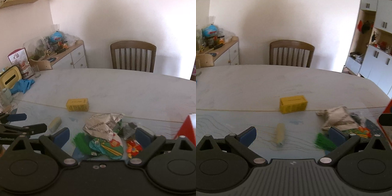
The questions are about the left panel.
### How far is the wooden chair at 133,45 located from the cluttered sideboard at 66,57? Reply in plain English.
The vector from the wooden chair at 133,45 to the cluttered sideboard at 66,57 has a length of 0.63 m.

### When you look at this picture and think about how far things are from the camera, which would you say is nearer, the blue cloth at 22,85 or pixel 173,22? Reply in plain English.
Between the blue cloth at 22,85 and pixel 173,22, the lens is nearest to the blue cloth at 22,85.

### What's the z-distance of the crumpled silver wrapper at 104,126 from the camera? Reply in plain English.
Along the camera's viewing axis, the crumpled silver wrapper at 104,126 is 0.25 m out.

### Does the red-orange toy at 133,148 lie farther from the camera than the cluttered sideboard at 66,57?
no

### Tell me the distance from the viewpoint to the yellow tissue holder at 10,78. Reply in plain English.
The distance from the camera to the yellow tissue holder at 10,78 is 0.56 m.

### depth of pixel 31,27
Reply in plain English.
Pixel 31,27 lies at roughly 0.79 m from the camera.

